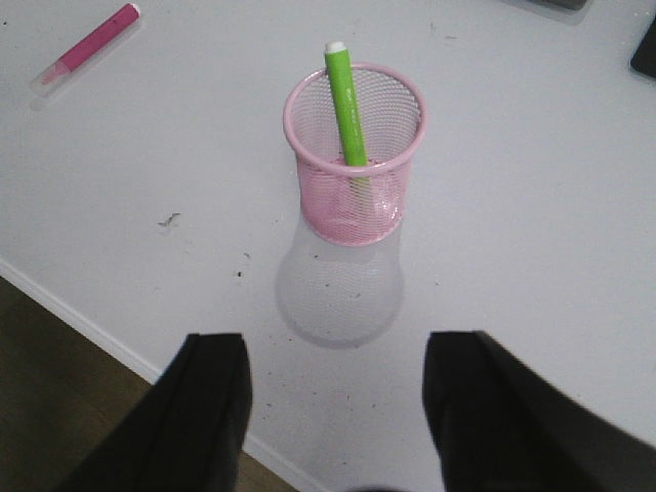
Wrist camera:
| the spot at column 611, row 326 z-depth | 0.344 metres |
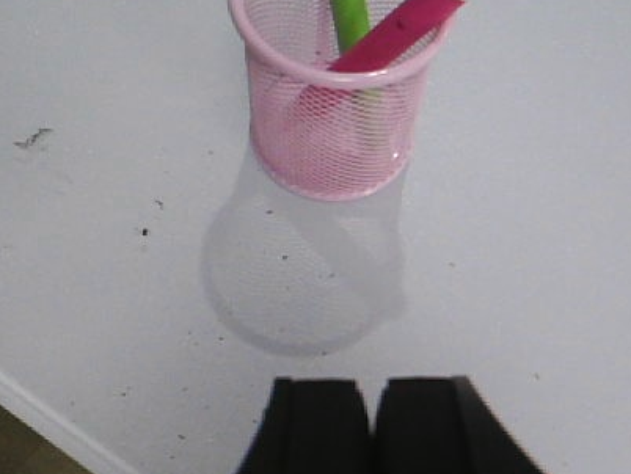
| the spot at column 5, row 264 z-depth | 0.354 metres |
